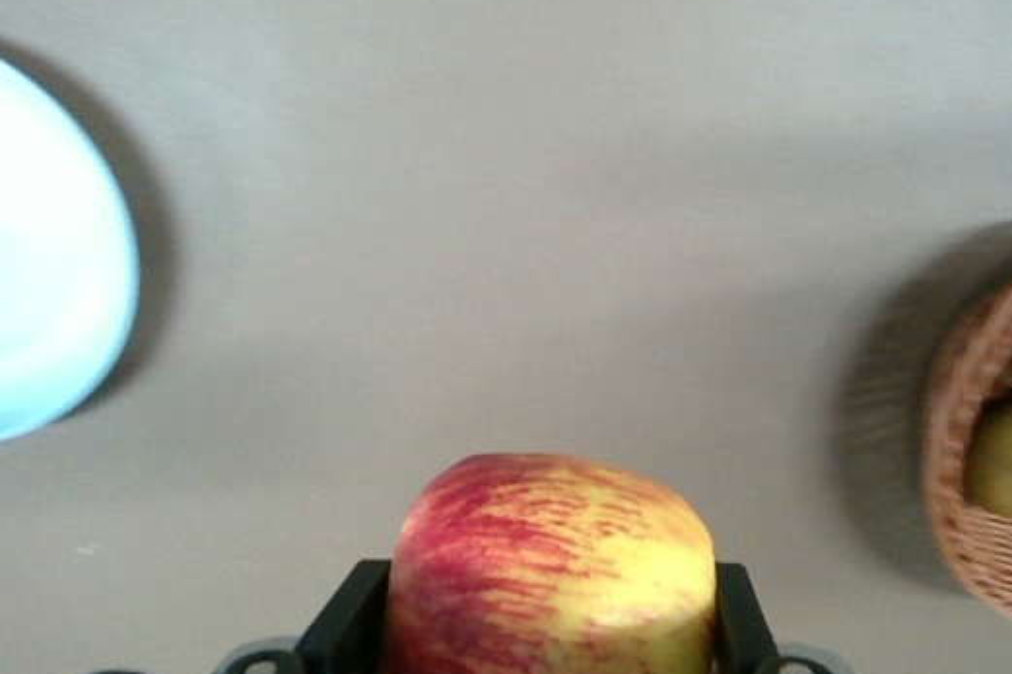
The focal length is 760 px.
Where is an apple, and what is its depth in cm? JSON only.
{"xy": [544, 655], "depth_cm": 11.3}
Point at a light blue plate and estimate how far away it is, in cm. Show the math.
Pixel: (53, 241)
Endpoints: (54, 101), (54, 420)
Size in the image = 420 - 101 = 319 px
True size ≈ 15.3 cm
Depth = focal length × true size / size in the image = 760 × 15.3 / 319 = 36.5 cm
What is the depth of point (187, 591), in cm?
42.9
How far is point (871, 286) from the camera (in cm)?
42.5
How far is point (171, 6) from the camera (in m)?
0.350
